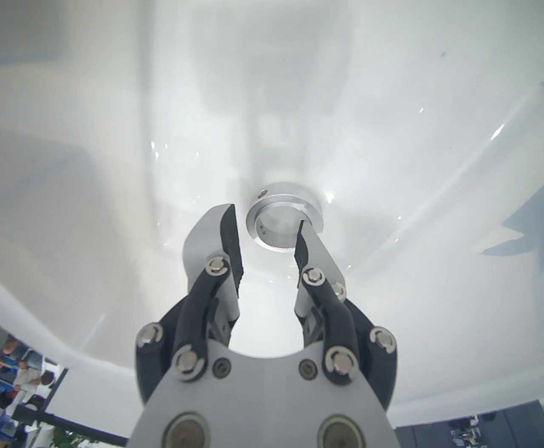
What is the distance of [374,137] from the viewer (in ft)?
0.34

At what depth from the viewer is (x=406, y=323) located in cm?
22.9

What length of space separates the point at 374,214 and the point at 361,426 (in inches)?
4.59

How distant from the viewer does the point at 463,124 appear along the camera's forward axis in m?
0.09

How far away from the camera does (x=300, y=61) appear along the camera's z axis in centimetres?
8.7

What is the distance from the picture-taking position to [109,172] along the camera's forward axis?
13.7 centimetres

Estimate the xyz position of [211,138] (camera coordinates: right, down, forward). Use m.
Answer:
(-0.031, -0.050, 0.114)

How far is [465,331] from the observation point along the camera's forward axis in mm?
235

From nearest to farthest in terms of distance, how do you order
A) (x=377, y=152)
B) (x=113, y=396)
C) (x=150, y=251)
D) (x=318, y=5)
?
(x=318, y=5) < (x=377, y=152) < (x=150, y=251) < (x=113, y=396)

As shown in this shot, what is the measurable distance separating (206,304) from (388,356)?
2.58 inches

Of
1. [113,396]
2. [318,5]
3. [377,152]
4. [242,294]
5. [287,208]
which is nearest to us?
[318,5]

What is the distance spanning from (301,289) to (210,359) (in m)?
0.04

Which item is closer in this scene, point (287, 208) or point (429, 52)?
point (429, 52)

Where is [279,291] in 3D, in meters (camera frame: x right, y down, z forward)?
(0.015, 0.067, 0.210)

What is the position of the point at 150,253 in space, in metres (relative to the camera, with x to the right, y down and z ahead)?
(-0.110, 0.025, 0.192)

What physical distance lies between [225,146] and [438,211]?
0.14 metres

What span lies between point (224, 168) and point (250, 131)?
28 mm

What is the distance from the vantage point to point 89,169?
133 mm

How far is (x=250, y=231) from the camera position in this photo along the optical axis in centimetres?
14.1

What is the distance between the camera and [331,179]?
122 millimetres

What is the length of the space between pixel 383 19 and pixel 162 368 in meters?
0.15

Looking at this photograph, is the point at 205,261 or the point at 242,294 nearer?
the point at 205,261

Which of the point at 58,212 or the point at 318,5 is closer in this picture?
the point at 318,5
